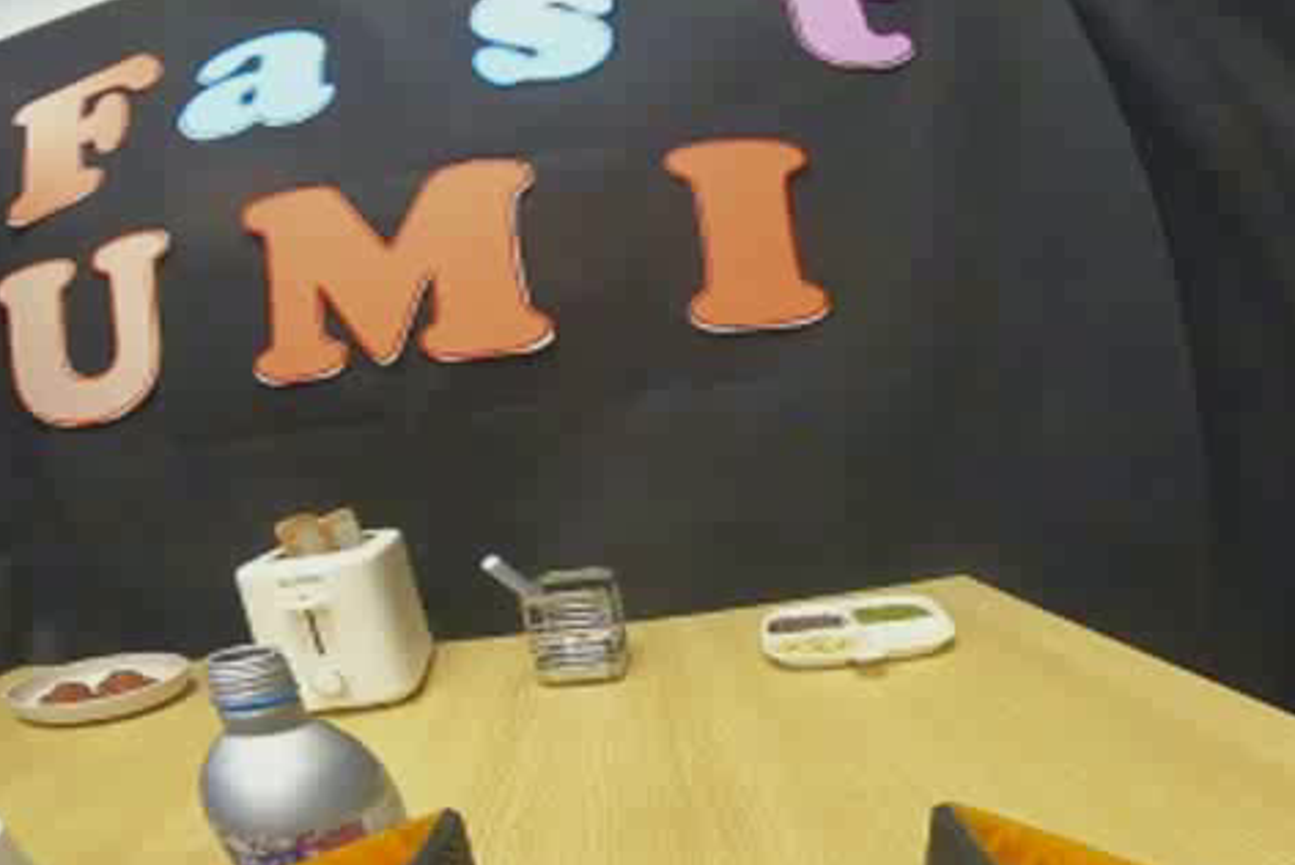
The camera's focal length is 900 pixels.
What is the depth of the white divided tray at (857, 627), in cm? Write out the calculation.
Real span ≈ 16.0 cm
Edge pixels: (760, 639), (954, 621)
Span in pixels = √((954 − 760)² + (639 − 621)²) = 195 px
Distance from the camera = focal length × real span ÷ span in pixels = 900 × 16.0 ÷ 195 = 73.8 cm
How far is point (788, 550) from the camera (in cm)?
100.4
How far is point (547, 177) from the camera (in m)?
0.969
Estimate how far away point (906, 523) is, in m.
1.001
